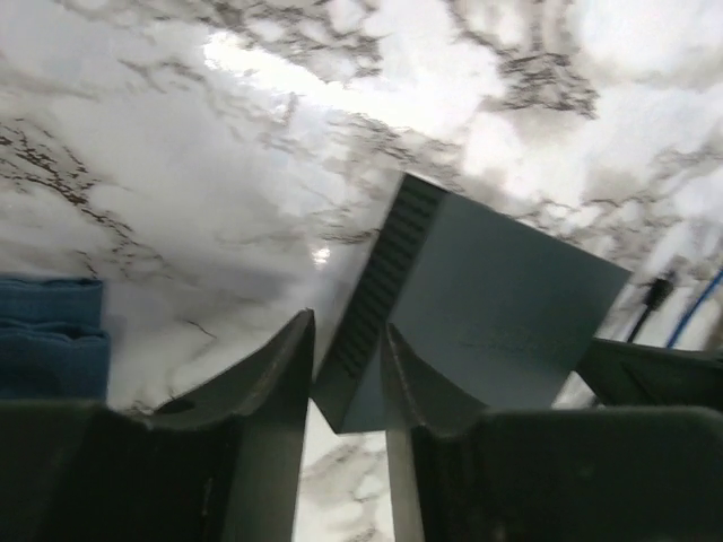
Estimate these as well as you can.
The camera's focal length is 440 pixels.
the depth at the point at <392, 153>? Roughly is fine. 16 cm
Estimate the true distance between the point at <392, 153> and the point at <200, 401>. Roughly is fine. 11 cm
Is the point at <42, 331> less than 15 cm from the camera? yes
